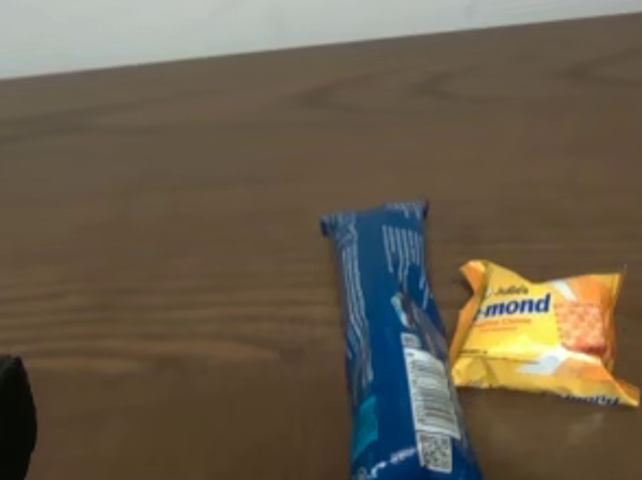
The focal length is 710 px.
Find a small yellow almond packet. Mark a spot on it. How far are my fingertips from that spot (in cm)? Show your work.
Where the fingertips would meet: pixel (345, 396), depth ≈ 9.5 cm
Small yellow almond packet: pixel (533, 337), depth ≈ 27.7 cm
Forward = object depth - fingertip depth = 27.7 - 9.5 = 18.2 cm
Right of the fingertips ≈ 7.2 cm
Down from the fingertips ≈ 4.1 cm
Distance = √(forward² + right² + down²) = √(18.2² + 7.2² + 4.1²) = 20.0 cm
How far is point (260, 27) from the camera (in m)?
0.62
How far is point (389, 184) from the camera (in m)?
0.42
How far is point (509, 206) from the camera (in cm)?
39.3
